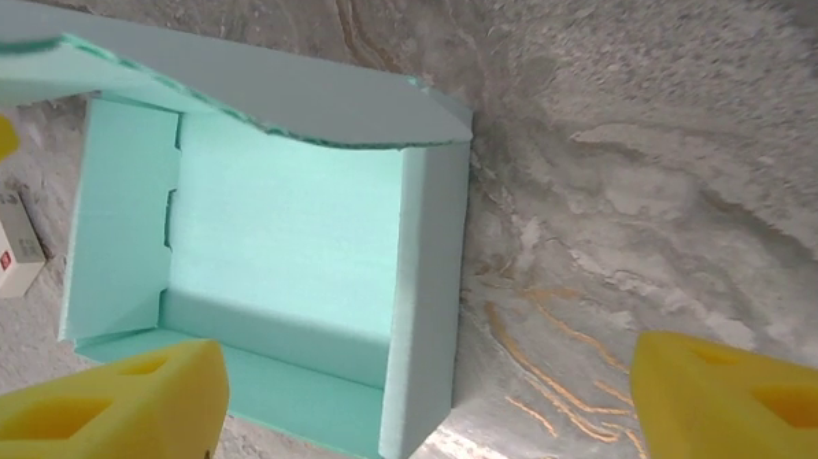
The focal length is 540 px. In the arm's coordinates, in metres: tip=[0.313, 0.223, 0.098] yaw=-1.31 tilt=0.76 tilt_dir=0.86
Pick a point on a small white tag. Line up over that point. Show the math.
Small white tag: at (8, 240)
Where the gripper would land: (553, 309)
Offset right in the image ≈ -0.288 m
Offset up in the image ≈ 0.026 m
Image right, in the arm's axes = (cos(yaw), sin(yaw)) = (cos(-1.31), sin(-1.31)) = (0.258, -0.966)
Image up, in the arm's axes = (-sin(yaw), cos(yaw)) = (0.966, 0.258)
Move = offset right × image right + offset up × image up = -0.288 × (0.258, -0.966) + 0.026 × (0.966, 0.258) = (-0.049, 0.285) m
New position = tip + move = (0.313, 0.223) + (-0.049, 0.285) = (0.264, 0.508) m
Distance to move = √((-0.049)² + 0.285²) = 0.289 m
Lined up already (within 0.02 m)? 0.289 ≥ 0.02, so no
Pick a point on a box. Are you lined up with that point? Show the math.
Box: at (277, 240)
Where the gripper would land: (553, 309)
Offset right in the image ≈ -0.109 m
Offset up in the image ≈ 0.023 m
Image right, in the arm's axes = (cos(yaw), sin(yaw)) = (cos(-1.31), sin(-1.31)) = (0.258, -0.966)
Image up, in the arm's axes = (-sin(yaw), cos(yaw)) = (0.966, 0.258)
Move = offset right × image right + offset up × image up = -0.109 × (0.258, -0.966) + 0.023 × (0.966, 0.258) = (-0.006, 0.111) m
New position = tip + move = (0.313, 0.223) + (-0.006, 0.111) = (0.307, 0.334) m
Distance to move = √((-0.006)² + 0.111²) = 0.111 m
Lined up (within 0.02 m)? 0.111 ≥ 0.02, so no
